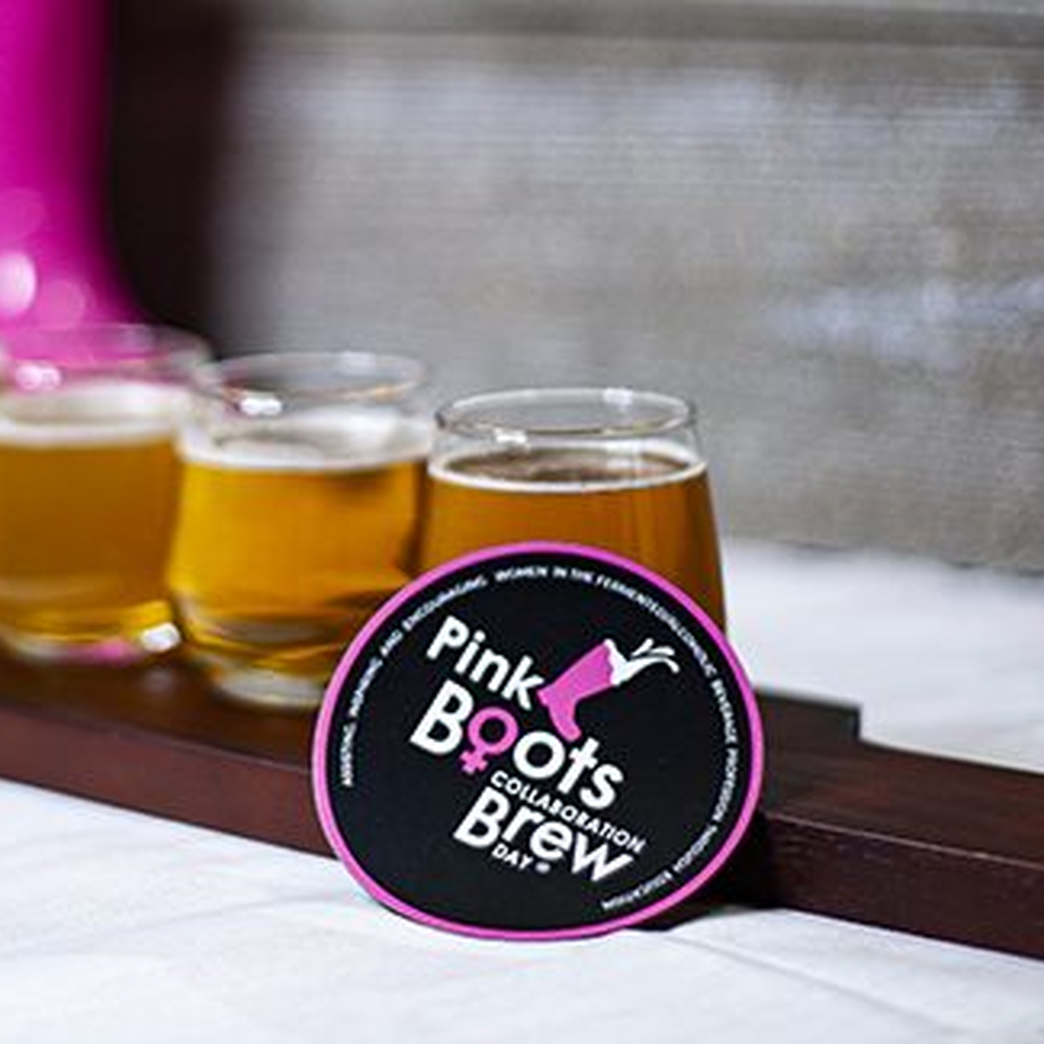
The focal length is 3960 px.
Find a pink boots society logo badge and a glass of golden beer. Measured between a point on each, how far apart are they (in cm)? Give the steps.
Pink boots society logo badge: pixel (538, 746), depth ≈ 86.5 cm
Glass of golden beer: pixel (293, 515), depth ≈ 94.5 cm
Difference across the image ≈ 7.2 cm
Depth difference = 94.5 − 86.5 = 8.0 cm
Straight-line distance = √(difference across the image² + depth difference²) = √(7.2² + 8.0²) = 10.8 cm
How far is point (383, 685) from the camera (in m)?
0.875
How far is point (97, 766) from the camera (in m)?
0.980
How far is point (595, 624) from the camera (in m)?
0.865
